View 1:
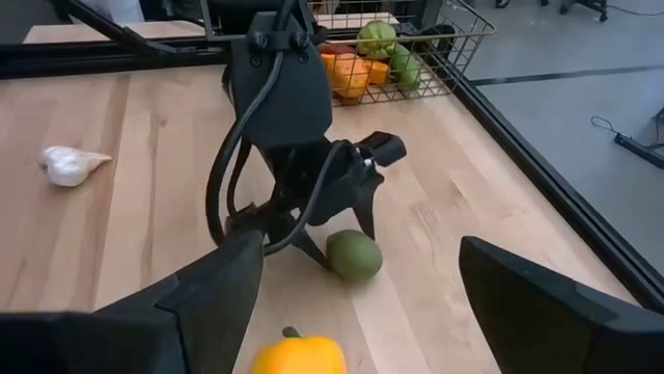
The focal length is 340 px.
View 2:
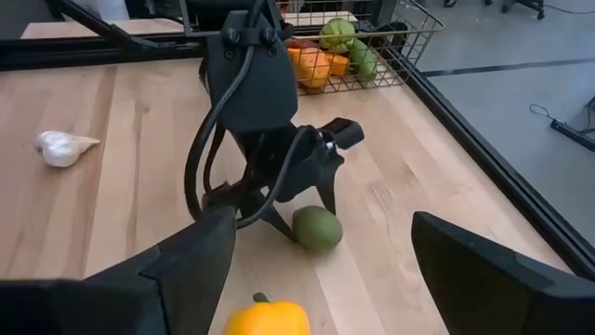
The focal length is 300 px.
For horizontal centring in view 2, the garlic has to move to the right.
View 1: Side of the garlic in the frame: left.
